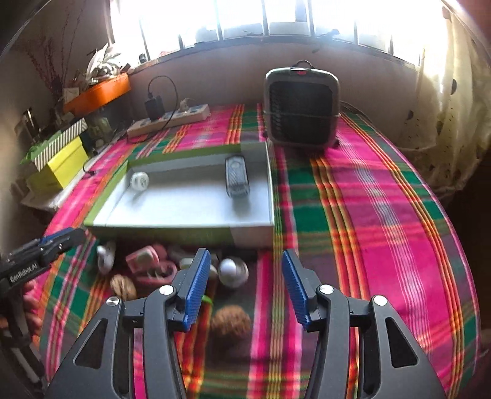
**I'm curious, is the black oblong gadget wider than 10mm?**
Yes.

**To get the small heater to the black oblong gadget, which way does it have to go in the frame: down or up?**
Down.

